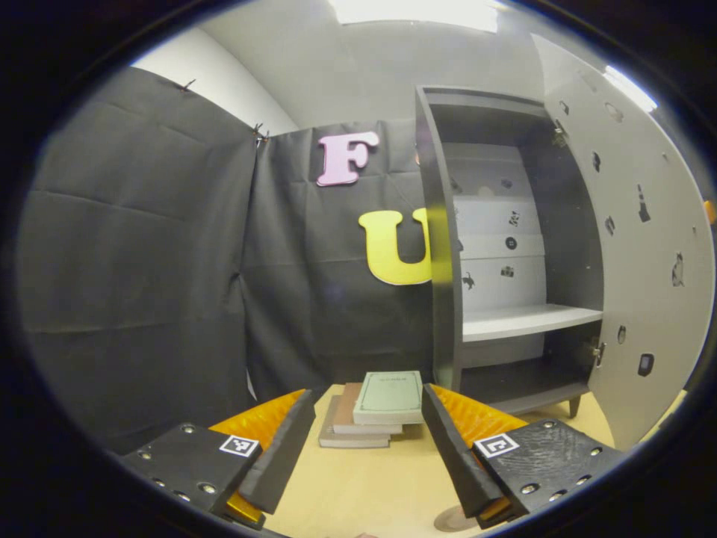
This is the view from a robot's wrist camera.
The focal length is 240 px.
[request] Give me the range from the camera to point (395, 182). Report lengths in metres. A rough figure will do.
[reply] About 0.95 metres.
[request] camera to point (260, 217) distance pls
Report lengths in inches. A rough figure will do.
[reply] About 40 inches.
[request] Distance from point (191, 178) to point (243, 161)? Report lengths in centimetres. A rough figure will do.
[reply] About 37 centimetres.
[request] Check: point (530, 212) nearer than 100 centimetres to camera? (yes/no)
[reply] Yes.
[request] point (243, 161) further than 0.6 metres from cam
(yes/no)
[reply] Yes.
